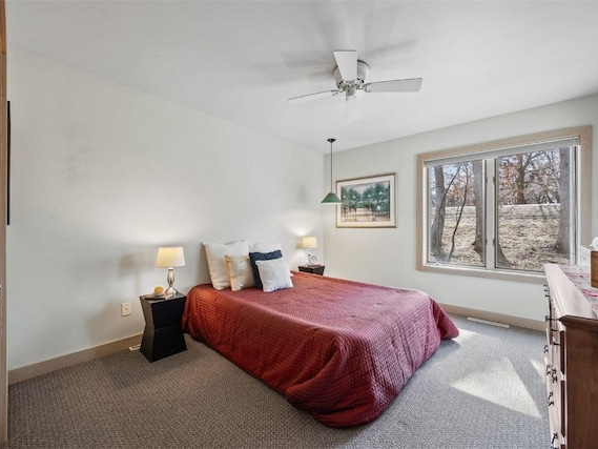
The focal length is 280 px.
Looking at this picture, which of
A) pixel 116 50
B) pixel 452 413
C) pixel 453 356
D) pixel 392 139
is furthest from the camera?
pixel 392 139

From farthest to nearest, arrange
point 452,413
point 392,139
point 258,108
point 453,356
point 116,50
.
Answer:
point 392,139
point 258,108
point 453,356
point 116,50
point 452,413

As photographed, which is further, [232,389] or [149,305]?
[149,305]

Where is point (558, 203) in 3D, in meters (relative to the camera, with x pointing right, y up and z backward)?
(3.00, 0.24, -3.25)

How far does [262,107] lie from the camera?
10.6 feet

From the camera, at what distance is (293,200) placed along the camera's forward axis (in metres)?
4.66

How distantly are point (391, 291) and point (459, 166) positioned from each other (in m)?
2.20

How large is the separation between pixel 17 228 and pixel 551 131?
5.27m

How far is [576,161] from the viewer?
3.10 meters

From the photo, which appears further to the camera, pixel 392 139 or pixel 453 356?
pixel 392 139

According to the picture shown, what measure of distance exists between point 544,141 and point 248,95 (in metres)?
3.38

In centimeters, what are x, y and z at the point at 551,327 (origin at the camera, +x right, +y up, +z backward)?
(159, -65, -177)

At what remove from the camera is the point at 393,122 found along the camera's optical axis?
3.71m

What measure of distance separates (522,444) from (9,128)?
13.3 feet

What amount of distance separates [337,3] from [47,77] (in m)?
2.44

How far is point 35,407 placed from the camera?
74.6 inches

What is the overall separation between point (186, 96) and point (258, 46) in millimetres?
1217

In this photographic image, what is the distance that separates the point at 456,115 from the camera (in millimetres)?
3452

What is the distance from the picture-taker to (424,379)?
2.28 metres

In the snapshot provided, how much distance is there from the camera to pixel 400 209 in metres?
4.33

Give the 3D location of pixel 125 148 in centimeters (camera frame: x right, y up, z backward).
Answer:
(-174, 76, -277)

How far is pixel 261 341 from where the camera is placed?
7.41ft

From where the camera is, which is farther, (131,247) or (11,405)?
(131,247)
